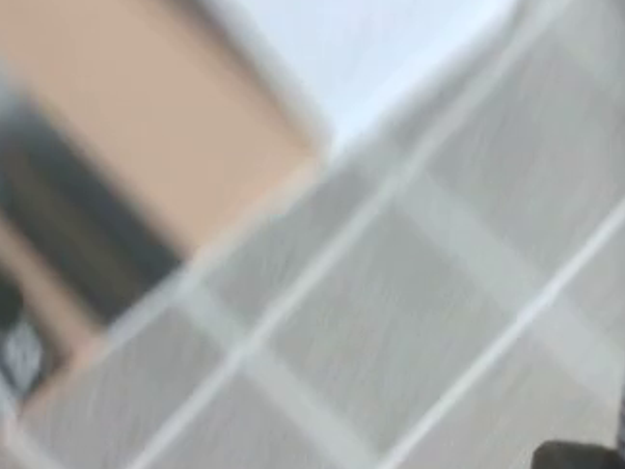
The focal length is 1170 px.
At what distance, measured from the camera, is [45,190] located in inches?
9.08

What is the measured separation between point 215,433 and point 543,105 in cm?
9.8

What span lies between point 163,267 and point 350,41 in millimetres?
57

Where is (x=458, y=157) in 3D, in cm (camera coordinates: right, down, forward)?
(3.1, -1.6, 25.3)

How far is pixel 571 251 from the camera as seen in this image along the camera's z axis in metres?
0.250

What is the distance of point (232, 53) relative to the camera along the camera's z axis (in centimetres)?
23.2

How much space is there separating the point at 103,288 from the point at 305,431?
55 millimetres

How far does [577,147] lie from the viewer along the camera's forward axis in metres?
0.252

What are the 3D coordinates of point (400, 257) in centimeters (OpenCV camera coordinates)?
(1.9, 0.5, 25.2)

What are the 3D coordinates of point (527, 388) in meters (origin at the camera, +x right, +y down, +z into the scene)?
(0.045, 0.032, 0.249)

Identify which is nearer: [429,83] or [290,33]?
[290,33]

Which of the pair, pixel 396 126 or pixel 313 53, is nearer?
pixel 313 53

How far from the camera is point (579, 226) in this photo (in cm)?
25.1

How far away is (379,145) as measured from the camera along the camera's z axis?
0.254 meters

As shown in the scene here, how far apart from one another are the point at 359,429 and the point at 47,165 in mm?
86

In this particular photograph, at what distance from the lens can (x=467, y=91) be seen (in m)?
0.254

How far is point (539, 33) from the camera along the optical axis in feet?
0.834

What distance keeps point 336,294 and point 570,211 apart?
5.1 centimetres

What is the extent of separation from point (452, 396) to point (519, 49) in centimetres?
7.5

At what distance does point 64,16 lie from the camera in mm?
234

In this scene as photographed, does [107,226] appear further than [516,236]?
No
